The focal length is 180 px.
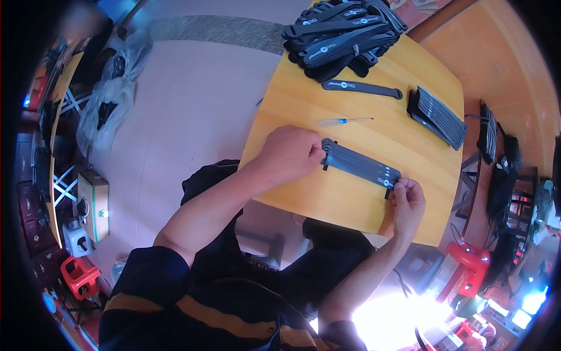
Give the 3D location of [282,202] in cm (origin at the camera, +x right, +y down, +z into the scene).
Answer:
(-1.9, 5.0, 33.9)

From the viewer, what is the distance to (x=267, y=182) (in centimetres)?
25.7

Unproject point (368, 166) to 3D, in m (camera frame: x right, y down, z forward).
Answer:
(0.155, -0.020, 0.345)

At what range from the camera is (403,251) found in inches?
11.28

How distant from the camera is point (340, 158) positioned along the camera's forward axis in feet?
1.111

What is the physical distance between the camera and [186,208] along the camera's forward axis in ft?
0.844

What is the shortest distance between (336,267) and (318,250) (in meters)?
0.062

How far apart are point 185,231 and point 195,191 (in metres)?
0.103

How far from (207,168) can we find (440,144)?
24.64 inches

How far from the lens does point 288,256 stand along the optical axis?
0.844 metres

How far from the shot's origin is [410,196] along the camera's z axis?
33.0cm

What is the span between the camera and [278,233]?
86.0cm

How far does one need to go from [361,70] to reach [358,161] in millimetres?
198

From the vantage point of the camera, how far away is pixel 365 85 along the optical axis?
1.100 ft

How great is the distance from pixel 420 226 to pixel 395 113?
0.354m

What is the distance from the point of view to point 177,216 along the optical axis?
0.260m

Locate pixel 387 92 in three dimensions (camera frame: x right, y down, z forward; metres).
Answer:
(0.218, -0.193, 0.341)
